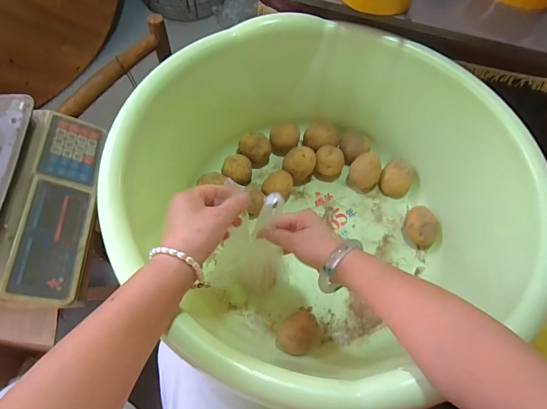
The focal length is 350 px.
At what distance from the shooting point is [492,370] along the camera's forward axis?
0.841 feet

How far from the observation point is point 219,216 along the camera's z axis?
0.350 metres

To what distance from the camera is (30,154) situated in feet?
1.950

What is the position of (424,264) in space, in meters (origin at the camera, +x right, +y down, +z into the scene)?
(0.263, 0.104, 0.608)

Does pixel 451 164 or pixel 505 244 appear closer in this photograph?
pixel 505 244

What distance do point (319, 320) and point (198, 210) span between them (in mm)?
312

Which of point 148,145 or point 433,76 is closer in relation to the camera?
point 148,145

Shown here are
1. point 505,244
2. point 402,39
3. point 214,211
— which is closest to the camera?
point 214,211

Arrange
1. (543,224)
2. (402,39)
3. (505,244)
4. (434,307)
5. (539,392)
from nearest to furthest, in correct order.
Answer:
(539,392)
(434,307)
(543,224)
(505,244)
(402,39)

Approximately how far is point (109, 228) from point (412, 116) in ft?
1.816

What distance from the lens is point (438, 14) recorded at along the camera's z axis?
28.24 inches

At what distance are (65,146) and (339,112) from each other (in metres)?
0.512

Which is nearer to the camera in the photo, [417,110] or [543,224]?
[543,224]

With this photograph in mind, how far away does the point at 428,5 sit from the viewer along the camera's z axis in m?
0.722

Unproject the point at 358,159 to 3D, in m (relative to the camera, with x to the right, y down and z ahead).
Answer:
(0.163, -0.087, 0.675)

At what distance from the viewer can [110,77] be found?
81.1cm

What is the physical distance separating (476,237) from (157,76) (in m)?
0.532

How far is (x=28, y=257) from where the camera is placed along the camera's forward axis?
0.538 meters

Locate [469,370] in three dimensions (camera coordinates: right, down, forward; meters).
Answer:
(0.152, 0.128, 0.269)

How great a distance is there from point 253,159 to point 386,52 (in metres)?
0.302

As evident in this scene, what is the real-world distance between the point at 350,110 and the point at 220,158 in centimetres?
27.5

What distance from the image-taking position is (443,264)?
1.957 ft

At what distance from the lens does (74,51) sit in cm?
129.1
